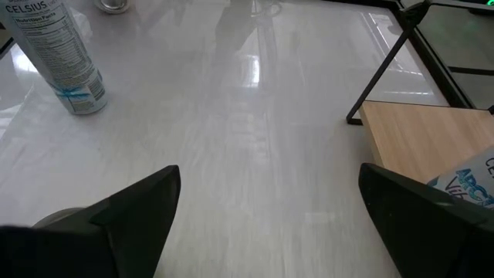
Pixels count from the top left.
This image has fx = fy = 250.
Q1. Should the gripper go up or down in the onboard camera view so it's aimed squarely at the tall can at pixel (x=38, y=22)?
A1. up

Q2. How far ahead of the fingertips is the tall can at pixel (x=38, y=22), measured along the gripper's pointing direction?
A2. 15.2 cm

